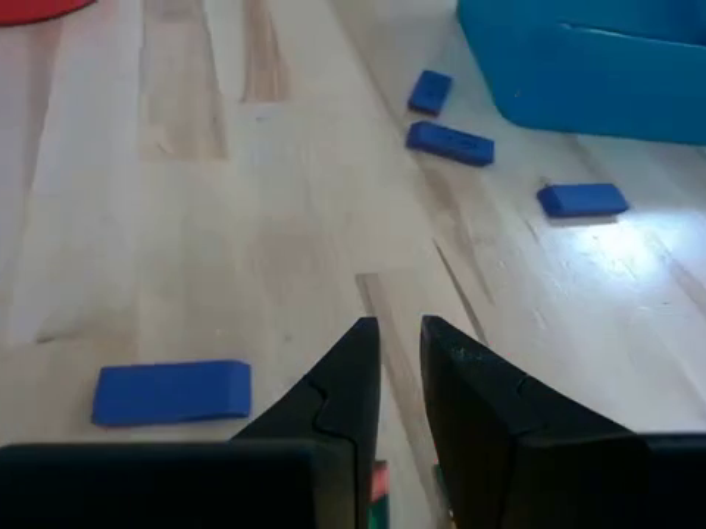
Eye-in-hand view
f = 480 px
[INFO] farther one between the point at (75, 185) and the point at (130, 83): the point at (130, 83)
[INFO] the point at (3, 247) depth value: 19 centimetres
[INFO] closer to viewer the point at (365, 290) vs the point at (511, 135): the point at (365, 290)
[INFO] est. distance the point at (21, 62) to the point at (365, 290): 23 centimetres
[INFO] lens-to-point at (21, 62) distance: 27 centimetres
[INFO] depth reading for the point at (250, 187): 23 centimetres
